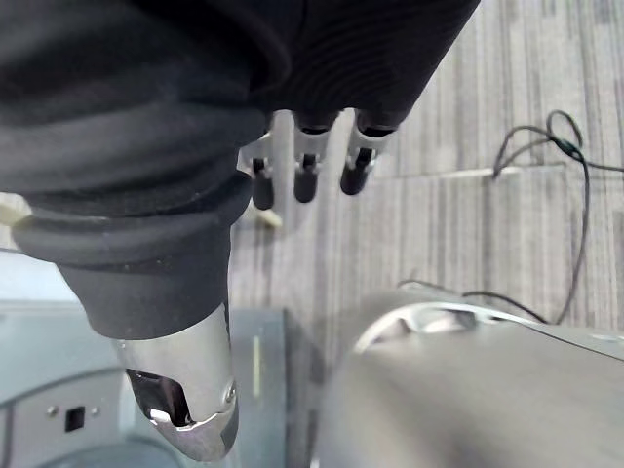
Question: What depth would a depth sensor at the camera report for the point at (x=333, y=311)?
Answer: Roughly 61.0 cm.

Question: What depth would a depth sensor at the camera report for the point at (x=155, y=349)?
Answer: Roughly 6.5 cm.

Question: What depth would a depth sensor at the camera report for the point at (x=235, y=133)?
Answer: Roughly 5.2 cm.

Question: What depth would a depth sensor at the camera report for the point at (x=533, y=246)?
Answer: Roughly 50.3 cm.

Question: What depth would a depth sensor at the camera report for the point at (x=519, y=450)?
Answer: Roughly 13.0 cm.

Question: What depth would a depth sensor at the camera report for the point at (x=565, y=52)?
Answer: Roughly 52.7 cm.

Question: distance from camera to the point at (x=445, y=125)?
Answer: About 59.0 cm.

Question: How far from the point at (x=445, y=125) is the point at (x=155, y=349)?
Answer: That's roughly 66.8 cm.

